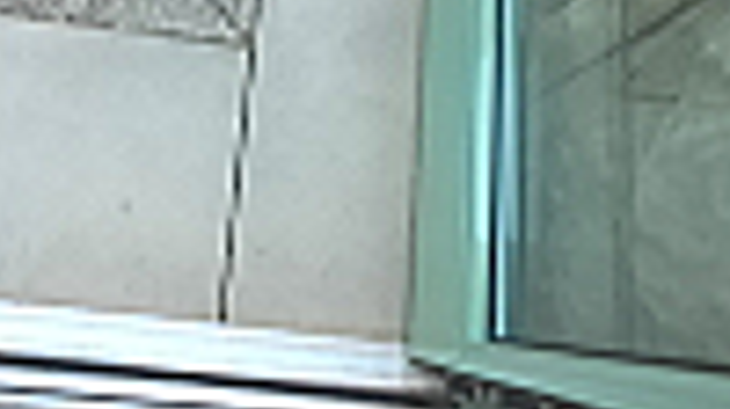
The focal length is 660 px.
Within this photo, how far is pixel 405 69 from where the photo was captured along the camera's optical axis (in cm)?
113.2

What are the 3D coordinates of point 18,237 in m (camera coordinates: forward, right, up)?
(0.971, -0.528, -0.051)

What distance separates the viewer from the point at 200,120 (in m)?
1.062

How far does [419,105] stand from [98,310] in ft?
1.967

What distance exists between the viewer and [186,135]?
1053mm

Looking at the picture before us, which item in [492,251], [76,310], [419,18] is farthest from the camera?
[419,18]

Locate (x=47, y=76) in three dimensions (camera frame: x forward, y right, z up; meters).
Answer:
(1.035, -0.520, 0.209)

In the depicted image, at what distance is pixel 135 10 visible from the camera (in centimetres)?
107.7

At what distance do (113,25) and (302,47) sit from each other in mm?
322

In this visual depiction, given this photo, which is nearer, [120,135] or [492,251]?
[492,251]

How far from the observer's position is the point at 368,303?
41.75 inches

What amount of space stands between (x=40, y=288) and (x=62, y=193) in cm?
14.8

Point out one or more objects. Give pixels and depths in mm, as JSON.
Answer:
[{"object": "open door", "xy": [448, 157], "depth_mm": 910}, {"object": "threshold", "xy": [62, 325], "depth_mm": 947}]

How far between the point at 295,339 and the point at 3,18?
71.4 centimetres

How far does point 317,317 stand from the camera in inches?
40.98

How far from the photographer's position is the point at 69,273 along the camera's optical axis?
3.229 ft

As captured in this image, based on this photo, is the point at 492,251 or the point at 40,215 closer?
the point at 492,251

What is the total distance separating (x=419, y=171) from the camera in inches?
41.37
